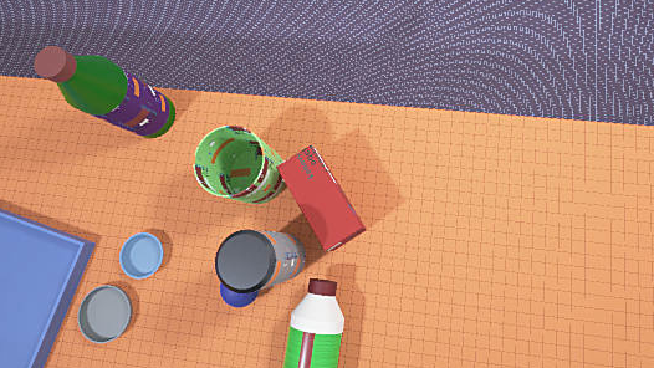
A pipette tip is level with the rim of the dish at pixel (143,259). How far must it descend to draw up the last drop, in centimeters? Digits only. 1
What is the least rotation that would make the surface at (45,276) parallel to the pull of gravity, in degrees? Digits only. 90
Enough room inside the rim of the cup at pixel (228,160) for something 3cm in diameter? Yes
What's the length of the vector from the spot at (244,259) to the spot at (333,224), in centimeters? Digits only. 10
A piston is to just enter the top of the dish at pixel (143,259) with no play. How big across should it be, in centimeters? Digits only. 5
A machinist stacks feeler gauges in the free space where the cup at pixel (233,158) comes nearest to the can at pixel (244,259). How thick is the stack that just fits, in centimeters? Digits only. 4
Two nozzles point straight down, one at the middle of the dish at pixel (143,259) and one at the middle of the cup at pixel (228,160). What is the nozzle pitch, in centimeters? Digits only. 16
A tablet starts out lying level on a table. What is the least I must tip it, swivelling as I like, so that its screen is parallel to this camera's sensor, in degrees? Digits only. 12
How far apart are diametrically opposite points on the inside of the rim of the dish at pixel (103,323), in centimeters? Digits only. 6
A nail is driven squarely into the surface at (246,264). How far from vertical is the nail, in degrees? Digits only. 0
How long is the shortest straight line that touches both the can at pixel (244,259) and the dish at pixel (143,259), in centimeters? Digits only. 11
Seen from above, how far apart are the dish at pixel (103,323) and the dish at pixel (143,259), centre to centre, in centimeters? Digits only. 7
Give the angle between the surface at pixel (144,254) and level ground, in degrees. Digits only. 0
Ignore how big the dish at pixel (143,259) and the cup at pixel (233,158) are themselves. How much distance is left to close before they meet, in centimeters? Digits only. 10
